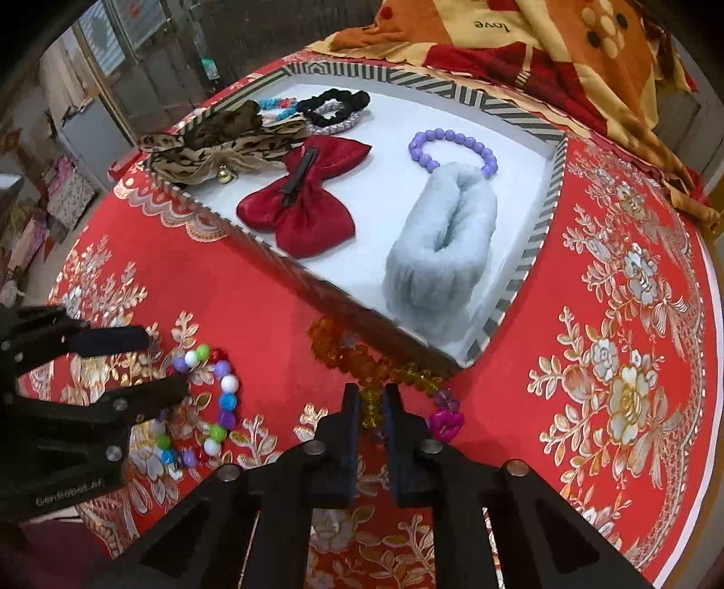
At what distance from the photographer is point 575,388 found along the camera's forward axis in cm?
12.1

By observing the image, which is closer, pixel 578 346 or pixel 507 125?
pixel 578 346

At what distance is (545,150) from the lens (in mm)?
172

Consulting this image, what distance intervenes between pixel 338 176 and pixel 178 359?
0.522ft

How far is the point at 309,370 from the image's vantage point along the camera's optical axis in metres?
0.136

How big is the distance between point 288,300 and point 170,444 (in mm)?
114

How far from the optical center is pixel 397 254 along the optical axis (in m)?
0.099

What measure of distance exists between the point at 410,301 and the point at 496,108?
0.214m

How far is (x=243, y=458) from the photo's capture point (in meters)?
0.121

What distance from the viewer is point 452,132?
18.3 centimetres

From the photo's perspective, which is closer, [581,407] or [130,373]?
[581,407]

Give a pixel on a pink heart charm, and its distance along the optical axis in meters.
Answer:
(446, 423), 0.118 meters

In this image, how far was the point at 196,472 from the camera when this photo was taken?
11.9cm

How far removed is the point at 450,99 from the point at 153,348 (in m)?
0.318

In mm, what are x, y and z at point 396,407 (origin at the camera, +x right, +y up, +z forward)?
(12, -33, 104)

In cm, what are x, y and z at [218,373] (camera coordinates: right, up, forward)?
(-7.7, -2.7, 13.0)

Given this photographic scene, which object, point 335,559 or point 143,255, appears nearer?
point 335,559

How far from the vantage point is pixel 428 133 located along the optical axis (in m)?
0.183

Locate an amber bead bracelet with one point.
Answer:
(348, 354)
